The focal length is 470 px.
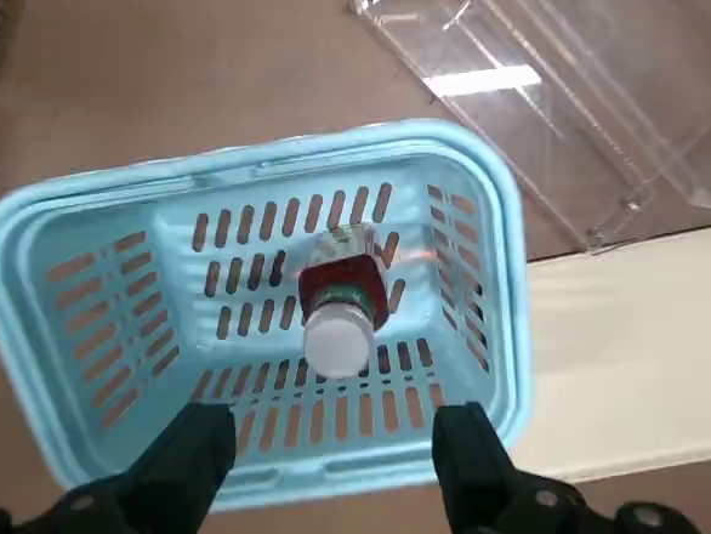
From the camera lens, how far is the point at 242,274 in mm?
459

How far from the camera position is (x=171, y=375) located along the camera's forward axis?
432 millimetres

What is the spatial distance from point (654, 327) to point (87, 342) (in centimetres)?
51.7

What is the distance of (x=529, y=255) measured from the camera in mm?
454

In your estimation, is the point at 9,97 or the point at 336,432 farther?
the point at 9,97

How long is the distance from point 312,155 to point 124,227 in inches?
8.53

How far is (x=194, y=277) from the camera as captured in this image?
45.9cm

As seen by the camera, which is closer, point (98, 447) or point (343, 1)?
point (98, 447)

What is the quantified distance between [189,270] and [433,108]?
0.275 metres

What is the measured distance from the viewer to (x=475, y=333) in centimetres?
34.9

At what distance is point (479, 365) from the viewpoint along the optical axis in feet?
1.133

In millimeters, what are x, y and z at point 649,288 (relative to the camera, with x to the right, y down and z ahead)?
(295, 21, 461)

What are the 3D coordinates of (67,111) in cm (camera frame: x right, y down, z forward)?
(-25.8, -14.0, 42.3)

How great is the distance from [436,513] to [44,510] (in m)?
0.452

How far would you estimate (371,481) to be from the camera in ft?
1.029

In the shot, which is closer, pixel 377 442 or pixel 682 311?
pixel 377 442

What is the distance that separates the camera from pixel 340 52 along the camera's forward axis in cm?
40.7

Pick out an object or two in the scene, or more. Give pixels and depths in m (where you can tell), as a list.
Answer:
- light-blue slotted plastic basket [160,233]: 0.444 m
- cream rectangular tray [641,347]: 0.479 m
- white cap [339,342]: 0.259 m
- clear acrylic stand [557,103]
